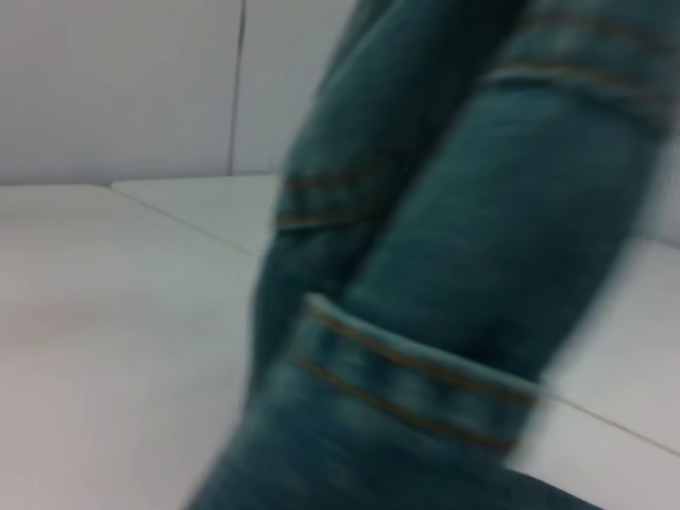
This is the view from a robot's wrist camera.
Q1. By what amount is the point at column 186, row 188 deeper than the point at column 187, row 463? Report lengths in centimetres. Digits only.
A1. 49.0

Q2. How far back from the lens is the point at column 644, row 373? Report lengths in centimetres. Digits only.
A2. 45.6

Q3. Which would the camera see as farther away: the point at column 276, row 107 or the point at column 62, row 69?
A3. point at column 276, row 107

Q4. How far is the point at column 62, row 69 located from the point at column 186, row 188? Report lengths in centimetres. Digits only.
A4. 18.0

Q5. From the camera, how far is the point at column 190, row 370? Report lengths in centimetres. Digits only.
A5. 35.5

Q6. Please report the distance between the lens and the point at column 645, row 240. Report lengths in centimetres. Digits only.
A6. 88.4

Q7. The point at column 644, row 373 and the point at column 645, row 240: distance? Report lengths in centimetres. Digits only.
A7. 48.2

